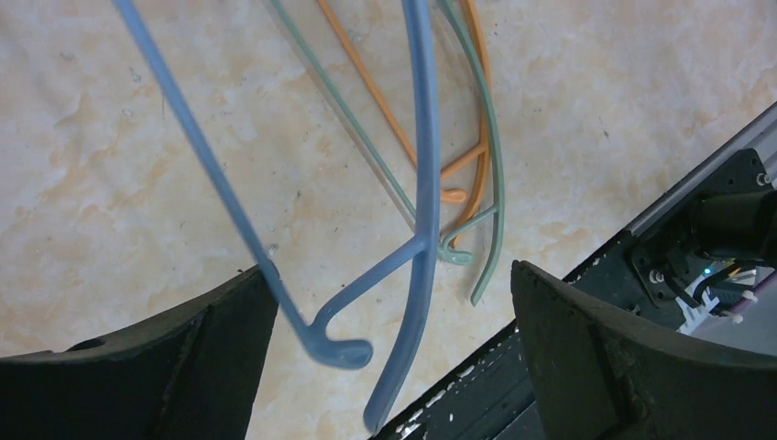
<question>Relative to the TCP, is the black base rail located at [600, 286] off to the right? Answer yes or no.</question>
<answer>yes</answer>
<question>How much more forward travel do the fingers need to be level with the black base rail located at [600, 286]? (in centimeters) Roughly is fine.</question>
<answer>Approximately 11 centimeters.</answer>
